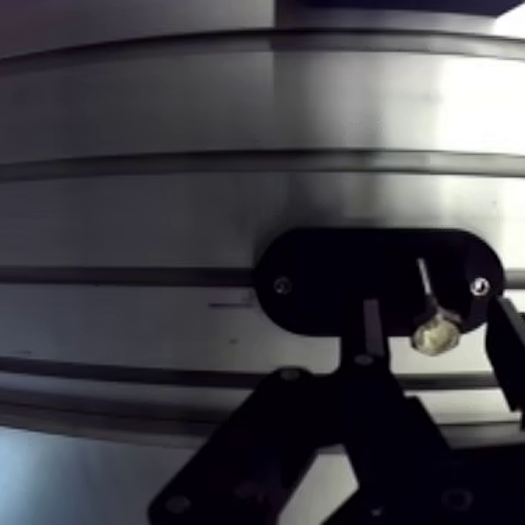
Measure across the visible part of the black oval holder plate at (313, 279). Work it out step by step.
True size ~ 10.5 cm
Opposite edges: (253, 282), (504, 282)
Size in pixels = 504 - 253 = 251 px
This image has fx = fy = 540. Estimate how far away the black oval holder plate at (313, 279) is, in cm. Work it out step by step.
Distance from the camera = focal length * true size / size in pixels = 540 * 10.5 / 251 = 22.6 cm
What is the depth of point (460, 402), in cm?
24.7
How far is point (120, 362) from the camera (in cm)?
23.8
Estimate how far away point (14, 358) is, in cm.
24.1
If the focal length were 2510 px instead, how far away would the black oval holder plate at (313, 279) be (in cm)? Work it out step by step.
Distance from the camera = focal length * true size / size in pixels = 2510 * 10.5 / 251 = 105.0 cm
